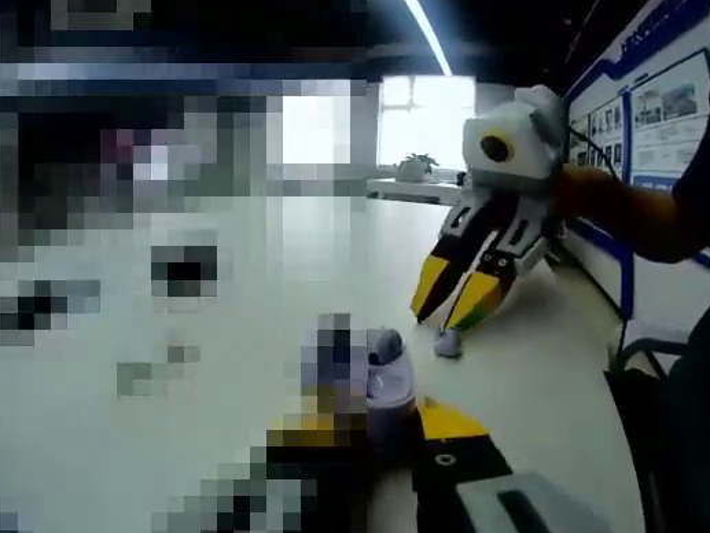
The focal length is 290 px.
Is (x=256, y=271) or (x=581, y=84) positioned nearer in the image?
(x=256, y=271)

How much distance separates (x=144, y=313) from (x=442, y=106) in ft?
14.849

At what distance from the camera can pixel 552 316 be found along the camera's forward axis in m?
0.194

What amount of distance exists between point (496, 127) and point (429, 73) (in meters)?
4.509

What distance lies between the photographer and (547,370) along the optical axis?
0.445 ft

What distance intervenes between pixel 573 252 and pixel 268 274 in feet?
11.431

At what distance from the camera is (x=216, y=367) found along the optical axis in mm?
140

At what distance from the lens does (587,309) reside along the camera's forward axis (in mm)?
1701

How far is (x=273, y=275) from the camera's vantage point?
0.268 metres

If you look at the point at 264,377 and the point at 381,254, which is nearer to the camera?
the point at 264,377

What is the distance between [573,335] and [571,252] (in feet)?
11.283

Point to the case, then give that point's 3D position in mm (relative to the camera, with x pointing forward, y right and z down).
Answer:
[386,382], at (98, 11, 42)

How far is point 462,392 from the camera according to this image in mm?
129

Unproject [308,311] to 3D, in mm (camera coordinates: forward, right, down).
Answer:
(206, -34, 32)

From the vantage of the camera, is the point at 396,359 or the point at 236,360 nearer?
the point at 396,359

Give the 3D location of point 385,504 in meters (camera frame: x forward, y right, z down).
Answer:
(0.074, 0.008, 0.081)

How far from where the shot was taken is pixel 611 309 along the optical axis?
1.651 metres

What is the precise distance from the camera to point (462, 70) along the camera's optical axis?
131.01 inches
